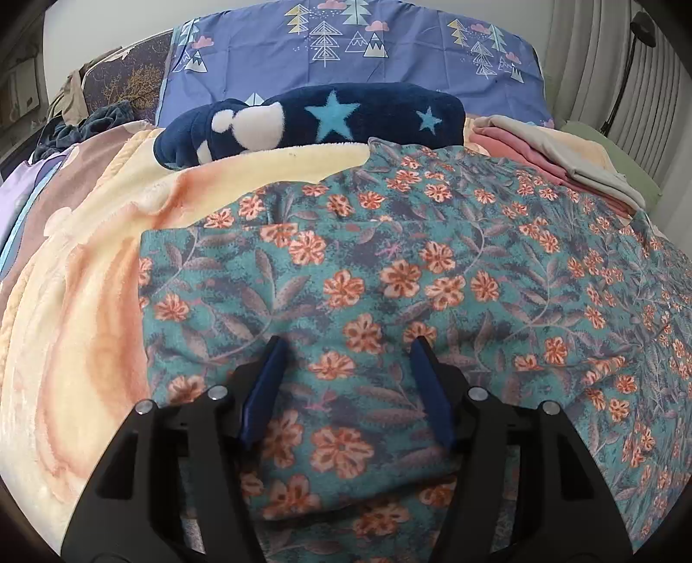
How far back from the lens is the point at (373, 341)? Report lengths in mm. 110 mm from the camera.
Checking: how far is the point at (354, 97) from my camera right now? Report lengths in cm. It's 22.4 cm away.
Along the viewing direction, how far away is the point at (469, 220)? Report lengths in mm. 166 mm, roughly.
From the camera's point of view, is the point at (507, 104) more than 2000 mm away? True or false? False.
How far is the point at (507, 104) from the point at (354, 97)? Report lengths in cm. approx 90.8 cm
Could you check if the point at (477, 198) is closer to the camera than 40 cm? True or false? True.
